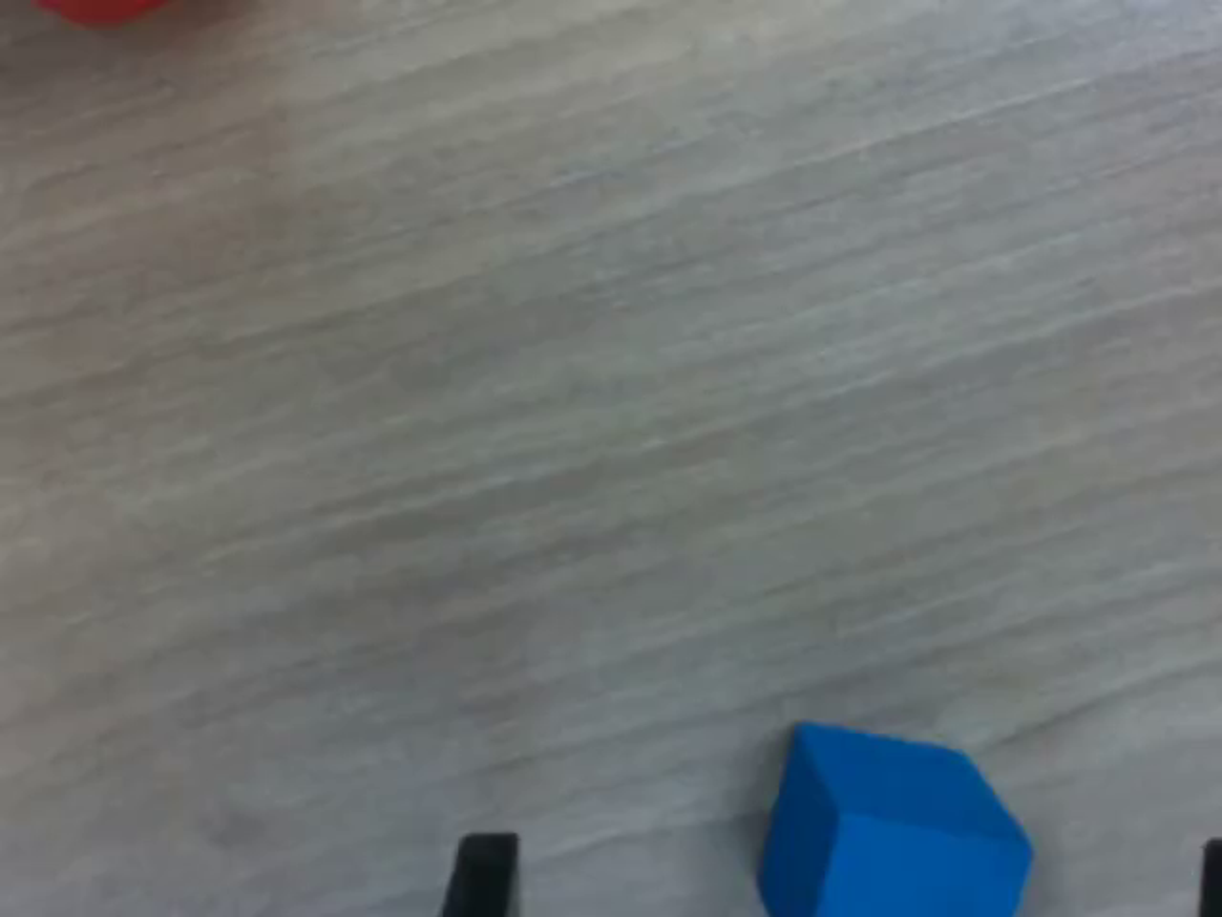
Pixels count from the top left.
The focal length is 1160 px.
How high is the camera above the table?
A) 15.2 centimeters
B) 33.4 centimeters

A

